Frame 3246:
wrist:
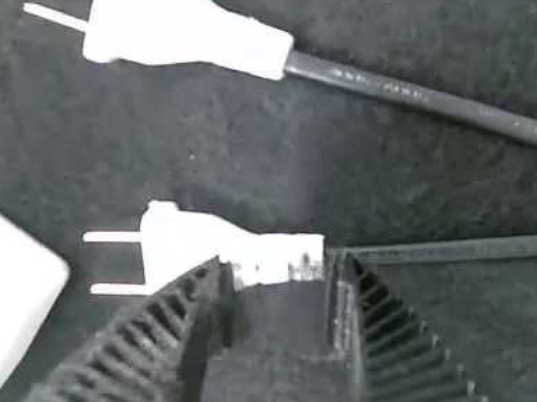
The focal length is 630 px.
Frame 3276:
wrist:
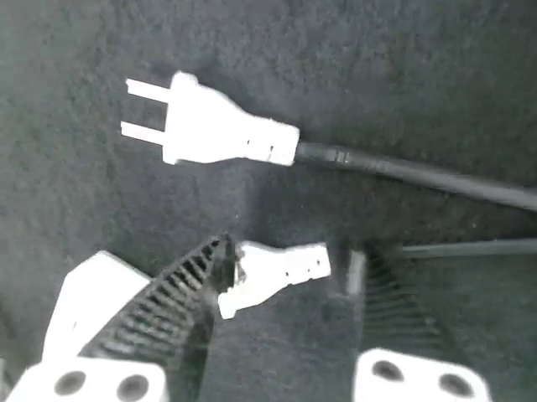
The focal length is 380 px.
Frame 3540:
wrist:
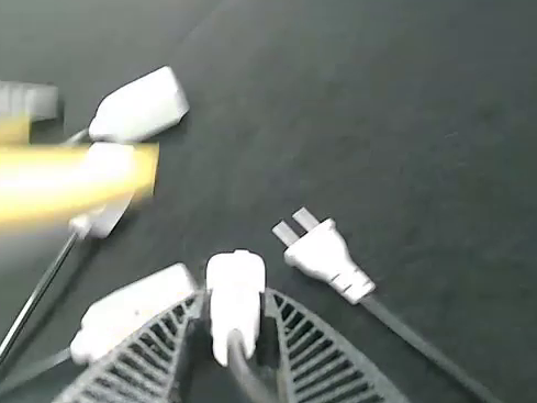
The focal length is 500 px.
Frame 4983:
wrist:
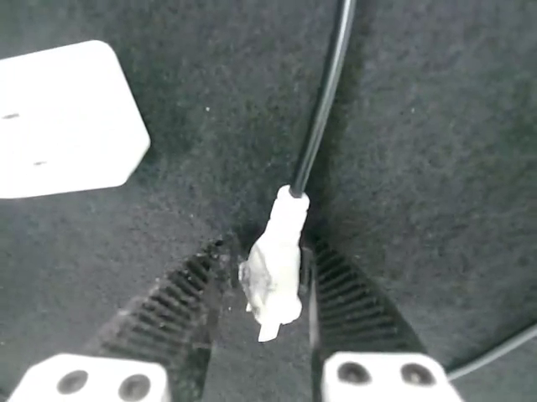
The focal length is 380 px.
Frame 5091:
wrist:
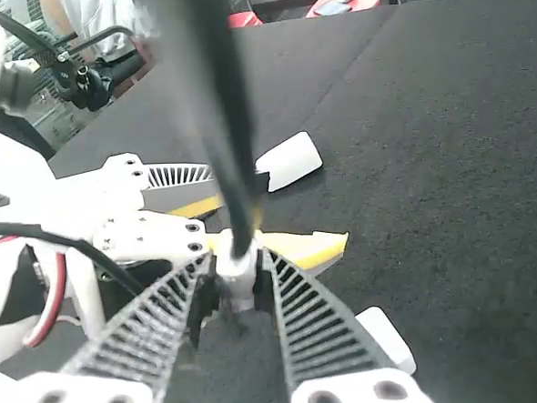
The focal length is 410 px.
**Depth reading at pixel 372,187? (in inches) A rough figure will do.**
11

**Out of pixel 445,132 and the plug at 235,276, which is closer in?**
plug at 235,276

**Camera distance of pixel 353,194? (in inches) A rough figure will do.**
11

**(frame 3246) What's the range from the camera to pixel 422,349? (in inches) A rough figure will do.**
4

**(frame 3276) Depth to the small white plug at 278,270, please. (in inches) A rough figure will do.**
5

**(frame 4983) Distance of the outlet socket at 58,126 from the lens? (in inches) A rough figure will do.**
3

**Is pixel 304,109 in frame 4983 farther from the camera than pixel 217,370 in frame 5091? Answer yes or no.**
no

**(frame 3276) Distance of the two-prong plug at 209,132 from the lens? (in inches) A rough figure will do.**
5

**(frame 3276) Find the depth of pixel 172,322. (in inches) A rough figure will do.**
4

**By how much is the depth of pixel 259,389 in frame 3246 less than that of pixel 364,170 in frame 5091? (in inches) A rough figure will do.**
5

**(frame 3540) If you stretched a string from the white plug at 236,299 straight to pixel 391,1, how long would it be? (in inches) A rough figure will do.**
10

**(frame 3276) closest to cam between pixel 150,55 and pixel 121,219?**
pixel 150,55

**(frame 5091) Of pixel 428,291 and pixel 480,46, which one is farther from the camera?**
pixel 480,46

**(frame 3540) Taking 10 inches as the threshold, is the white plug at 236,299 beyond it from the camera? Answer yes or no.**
no

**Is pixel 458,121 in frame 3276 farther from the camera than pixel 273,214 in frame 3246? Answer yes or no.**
no

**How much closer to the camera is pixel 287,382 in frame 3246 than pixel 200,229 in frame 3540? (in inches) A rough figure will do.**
4

